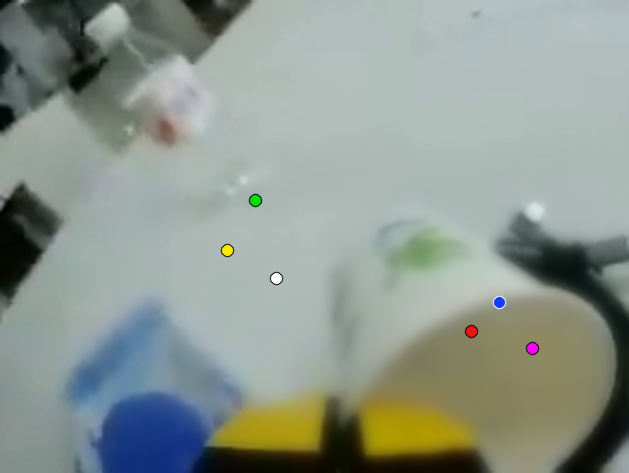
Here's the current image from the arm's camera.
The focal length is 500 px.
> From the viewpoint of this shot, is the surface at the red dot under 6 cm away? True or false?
False
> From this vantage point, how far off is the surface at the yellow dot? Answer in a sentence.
From the viewpoint of this photo, the surface at the yellow dot is 36 cm away.
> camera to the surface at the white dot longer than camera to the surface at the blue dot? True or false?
True
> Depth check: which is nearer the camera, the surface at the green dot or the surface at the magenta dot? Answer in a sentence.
Looking at the surface at the green dot and the surface at the magenta dot, the camera sits closer to the surface at the magenta dot.
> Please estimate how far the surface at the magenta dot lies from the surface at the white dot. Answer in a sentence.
A string stretched from the surface at the magenta dot to the surface at the white dot would measure 21 cm.
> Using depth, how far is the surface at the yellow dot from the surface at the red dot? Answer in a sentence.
The 3D distance between the surface at the yellow dot and the surface at the red dot comes to 27 cm.
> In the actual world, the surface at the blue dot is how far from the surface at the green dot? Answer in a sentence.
The 3D distance between the surface at the blue dot and the surface at the green dot comes to 30 cm.
